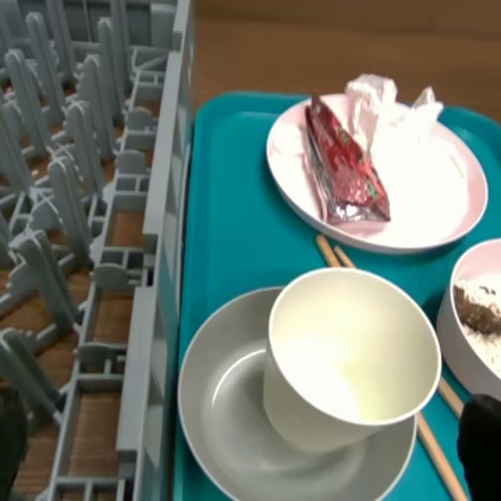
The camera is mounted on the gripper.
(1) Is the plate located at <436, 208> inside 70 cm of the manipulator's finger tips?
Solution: Yes.
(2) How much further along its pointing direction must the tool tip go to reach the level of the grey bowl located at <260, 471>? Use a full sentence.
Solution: The grey bowl located at <260, 471> lies ahead of the gripper tips, along the gripper axis, by 9.5 cm.
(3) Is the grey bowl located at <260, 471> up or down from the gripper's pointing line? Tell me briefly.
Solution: You'd move down.
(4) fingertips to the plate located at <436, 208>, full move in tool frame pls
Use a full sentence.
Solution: Move the gripper 16.0 cm to the right, 6.1 cm down and 28.5 cm forward.
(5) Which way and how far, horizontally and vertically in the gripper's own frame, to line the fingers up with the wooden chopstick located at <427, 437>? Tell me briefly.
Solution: Go 10.6 cm to the right and 13.9 cm down.
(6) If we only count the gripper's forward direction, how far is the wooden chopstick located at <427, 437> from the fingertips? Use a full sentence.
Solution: Along the gripper's pointing direction, the wooden chopstick located at <427, 437> lies ahead of the fingertips by 11.6 cm.
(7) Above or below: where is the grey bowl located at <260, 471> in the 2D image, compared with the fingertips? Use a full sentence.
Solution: The grey bowl located at <260, 471> appears below the fingertips in the 2D image.
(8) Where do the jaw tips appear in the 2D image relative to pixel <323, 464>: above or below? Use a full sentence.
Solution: In the 2D image, the jaw tips are above pixel <323, 464>.
